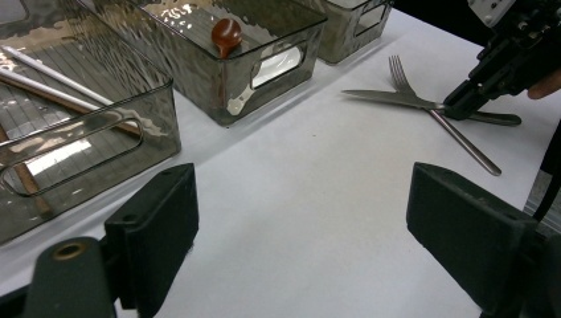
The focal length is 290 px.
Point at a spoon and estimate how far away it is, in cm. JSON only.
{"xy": [226, 29], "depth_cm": 37.0}
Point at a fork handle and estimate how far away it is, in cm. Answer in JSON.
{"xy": [474, 151], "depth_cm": 31.4}
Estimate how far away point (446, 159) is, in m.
0.30
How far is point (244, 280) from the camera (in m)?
0.20
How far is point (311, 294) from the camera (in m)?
0.20
